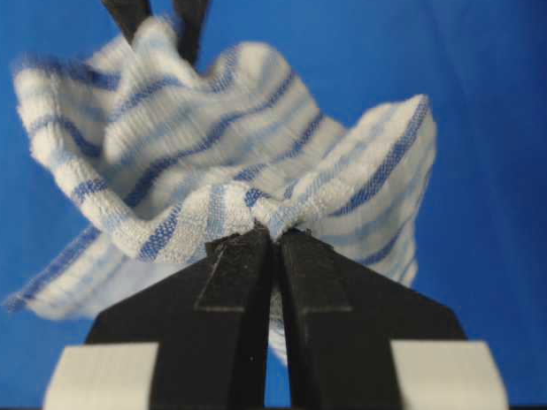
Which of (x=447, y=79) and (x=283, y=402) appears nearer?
(x=283, y=402)

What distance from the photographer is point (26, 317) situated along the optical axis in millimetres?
401

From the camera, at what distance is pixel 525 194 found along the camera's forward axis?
43.0 cm

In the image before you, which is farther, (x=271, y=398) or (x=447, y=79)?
(x=447, y=79)

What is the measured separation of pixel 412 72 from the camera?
0.472 metres

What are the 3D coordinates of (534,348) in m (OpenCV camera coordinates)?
(0.176, 0.097, 0.386)

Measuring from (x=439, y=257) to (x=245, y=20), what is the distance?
25.6cm

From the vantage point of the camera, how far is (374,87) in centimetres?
46.8

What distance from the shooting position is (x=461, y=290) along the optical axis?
0.404 metres

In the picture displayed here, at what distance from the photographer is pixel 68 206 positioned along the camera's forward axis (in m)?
0.433

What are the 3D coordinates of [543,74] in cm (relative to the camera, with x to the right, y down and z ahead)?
(22.0, -10.6, 46.9)

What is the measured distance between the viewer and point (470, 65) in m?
0.474

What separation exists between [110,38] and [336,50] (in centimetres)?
19.2

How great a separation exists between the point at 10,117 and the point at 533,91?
1.385ft

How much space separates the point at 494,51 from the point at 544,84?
0.159 ft

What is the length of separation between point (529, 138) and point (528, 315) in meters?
0.141

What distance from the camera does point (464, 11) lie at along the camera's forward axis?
1.622 ft

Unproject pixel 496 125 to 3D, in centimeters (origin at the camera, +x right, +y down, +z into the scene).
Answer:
(17.5, -6.2, 45.2)

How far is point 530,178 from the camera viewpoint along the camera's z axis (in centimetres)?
43.5

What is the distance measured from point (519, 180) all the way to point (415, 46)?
14.1 centimetres
